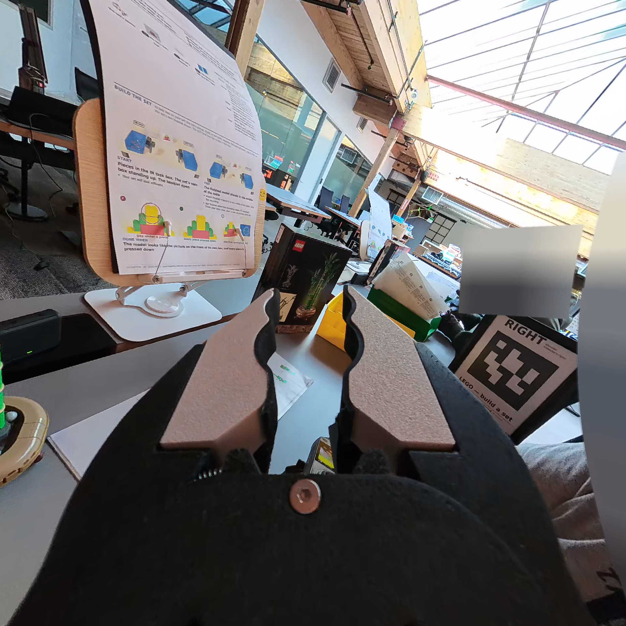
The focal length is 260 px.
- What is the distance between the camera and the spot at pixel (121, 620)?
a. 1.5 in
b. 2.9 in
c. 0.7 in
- a
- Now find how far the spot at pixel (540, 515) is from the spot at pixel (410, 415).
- 1.1 in
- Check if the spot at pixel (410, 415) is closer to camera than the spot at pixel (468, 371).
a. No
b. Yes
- b
